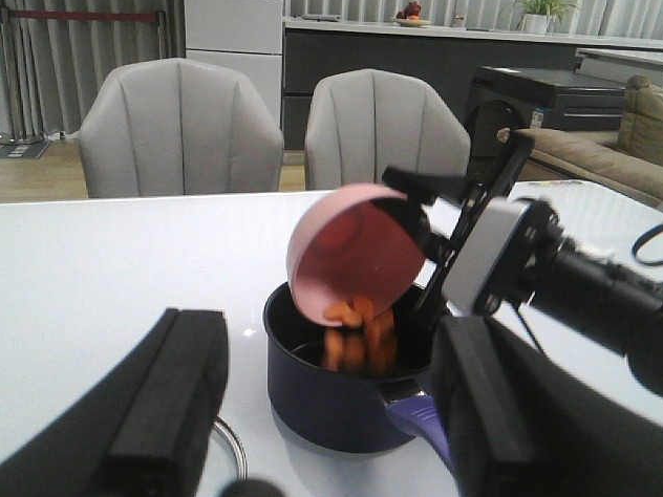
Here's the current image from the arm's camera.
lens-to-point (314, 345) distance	21.4 inches
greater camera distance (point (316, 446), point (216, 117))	point (216, 117)
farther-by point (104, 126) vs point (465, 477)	42.4 inches
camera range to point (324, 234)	17.4 inches
